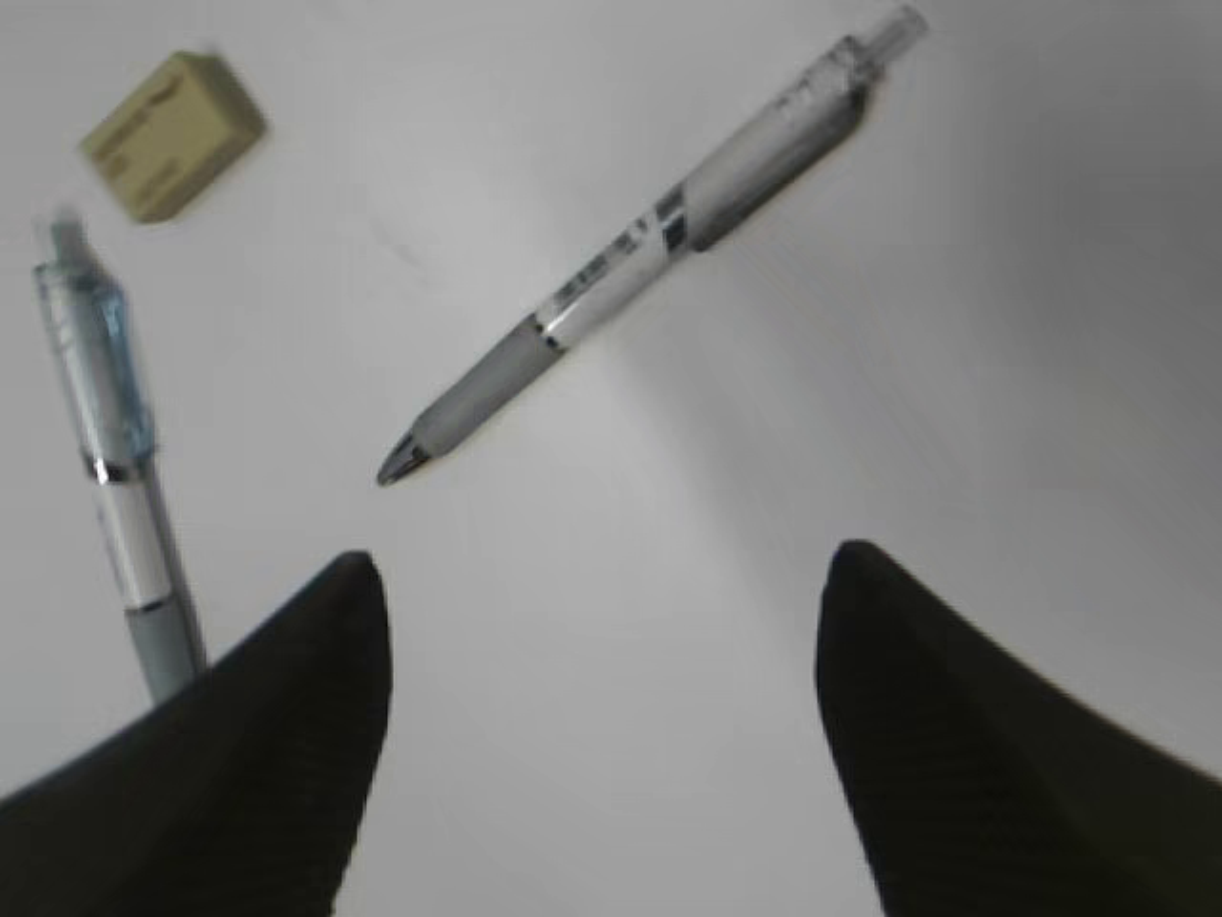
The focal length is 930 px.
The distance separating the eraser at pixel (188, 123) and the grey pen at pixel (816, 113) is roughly 5 inches.
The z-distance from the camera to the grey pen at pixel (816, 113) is 7 inches.
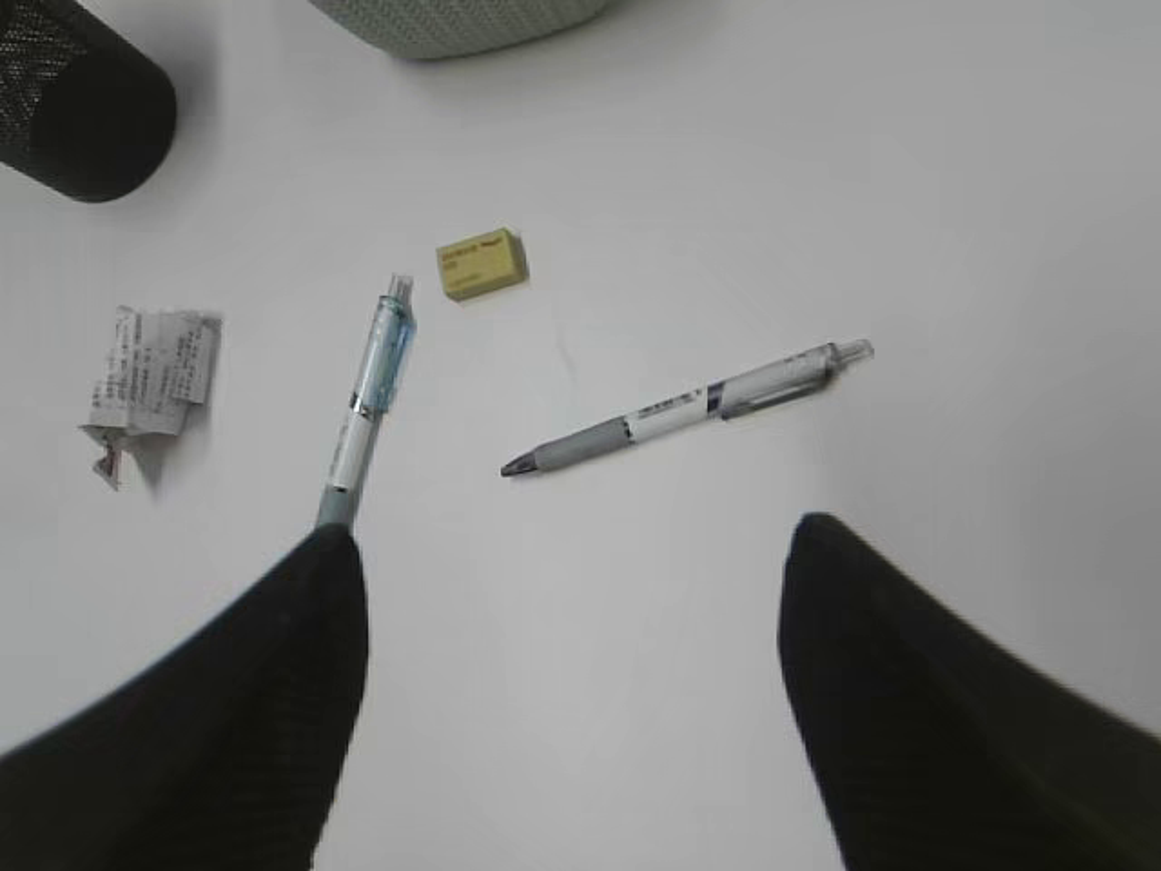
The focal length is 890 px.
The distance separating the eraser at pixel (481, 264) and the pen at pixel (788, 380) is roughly 5 inches.
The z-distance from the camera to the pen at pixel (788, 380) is 13 inches.
